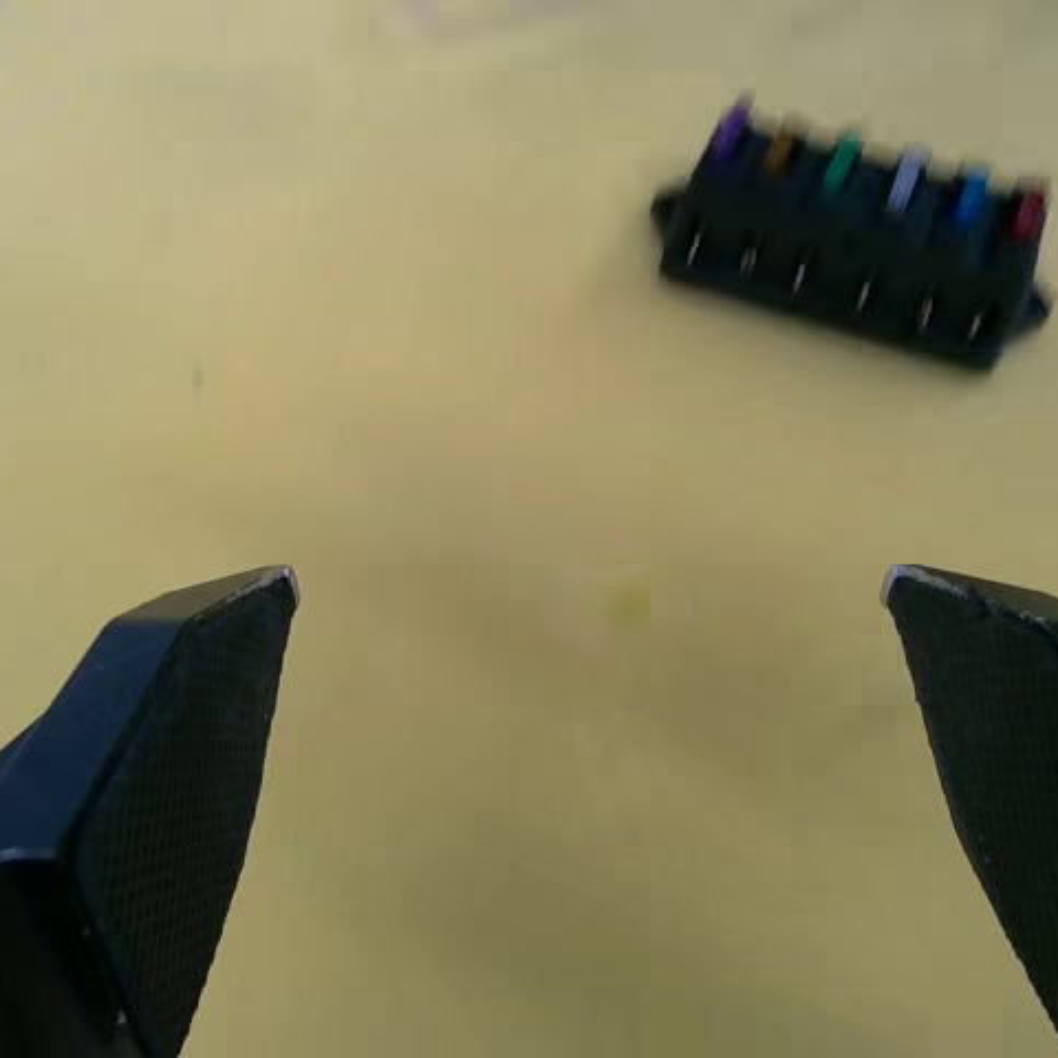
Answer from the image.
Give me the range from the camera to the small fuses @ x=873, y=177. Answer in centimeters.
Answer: About 22.5 centimeters
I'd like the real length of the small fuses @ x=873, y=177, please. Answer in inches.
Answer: About 3.8 inches
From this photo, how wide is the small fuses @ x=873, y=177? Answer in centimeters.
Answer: About 4.4 centimeters
